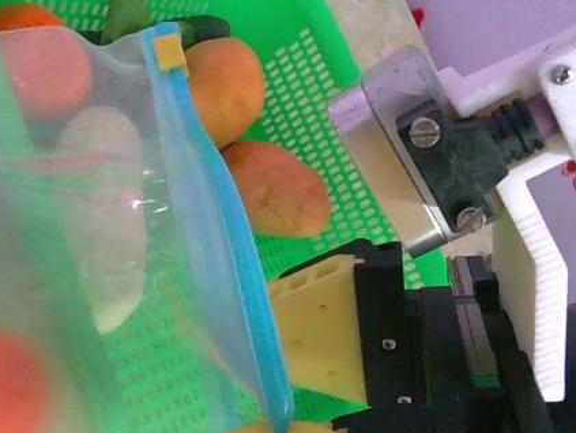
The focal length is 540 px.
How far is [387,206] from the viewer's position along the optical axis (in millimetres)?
112

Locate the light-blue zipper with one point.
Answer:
(226, 251)

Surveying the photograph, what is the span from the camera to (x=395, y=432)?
0.102m

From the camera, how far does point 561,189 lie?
687 mm

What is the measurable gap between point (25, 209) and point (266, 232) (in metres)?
0.183

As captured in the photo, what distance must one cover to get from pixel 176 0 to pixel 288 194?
0.514 feet

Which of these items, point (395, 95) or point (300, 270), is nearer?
point (395, 95)

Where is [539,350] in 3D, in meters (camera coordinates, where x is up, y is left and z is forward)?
(-0.029, -0.055, 0.116)

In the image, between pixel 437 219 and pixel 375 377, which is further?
pixel 375 377

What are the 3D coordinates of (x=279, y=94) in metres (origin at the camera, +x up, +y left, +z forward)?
(0.094, 0.007, 0.423)

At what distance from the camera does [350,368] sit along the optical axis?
7.35 inches

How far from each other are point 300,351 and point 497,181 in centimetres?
10.6

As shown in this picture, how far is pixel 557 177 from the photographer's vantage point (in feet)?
2.261

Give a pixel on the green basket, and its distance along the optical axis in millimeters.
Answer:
(288,46), 417 millimeters

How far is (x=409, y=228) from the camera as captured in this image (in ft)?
0.368

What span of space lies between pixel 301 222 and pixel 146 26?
165mm

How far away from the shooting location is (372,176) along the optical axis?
4.33 inches

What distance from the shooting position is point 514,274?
12.6 cm

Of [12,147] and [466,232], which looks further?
[12,147]
